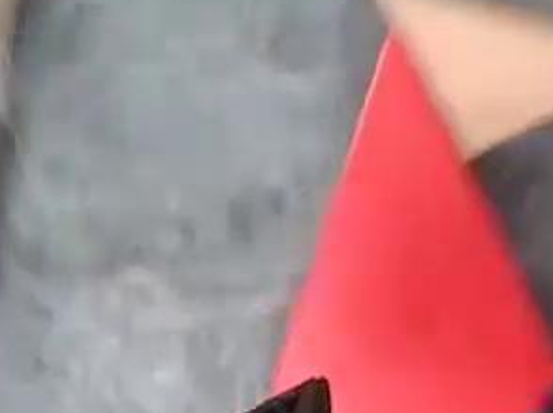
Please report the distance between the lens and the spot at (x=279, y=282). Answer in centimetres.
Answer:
Estimated at 15.4 centimeters.
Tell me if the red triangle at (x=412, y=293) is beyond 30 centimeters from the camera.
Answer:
nope
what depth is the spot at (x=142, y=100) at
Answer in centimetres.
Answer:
The depth is 15.8 centimeters.
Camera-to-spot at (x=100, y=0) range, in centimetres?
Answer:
The camera is 15.8 centimeters from the spot at (x=100, y=0).
